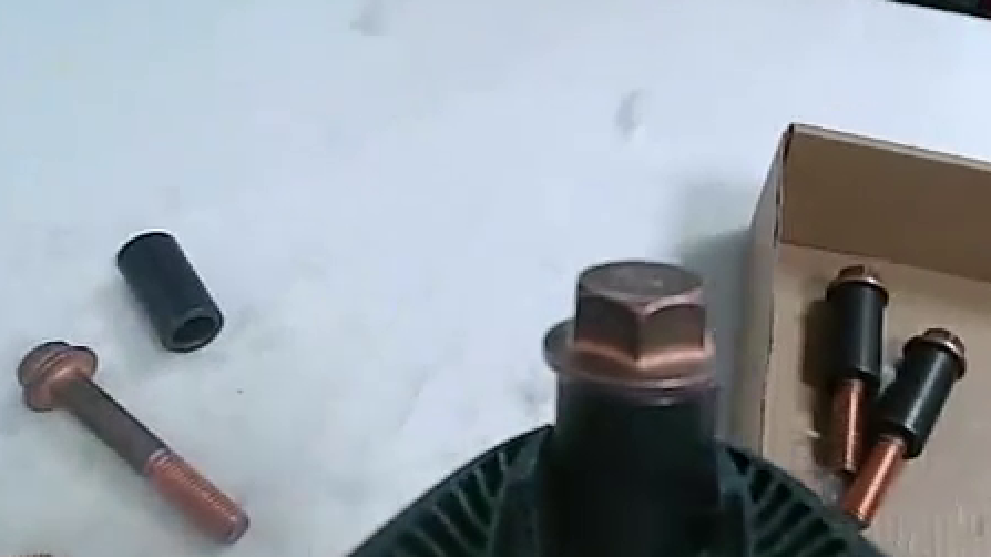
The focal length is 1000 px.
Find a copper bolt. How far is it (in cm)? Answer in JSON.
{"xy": [56, 371], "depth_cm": 26.5}
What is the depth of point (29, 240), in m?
0.31
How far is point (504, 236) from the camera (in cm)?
33.0
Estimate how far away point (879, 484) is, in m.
0.28
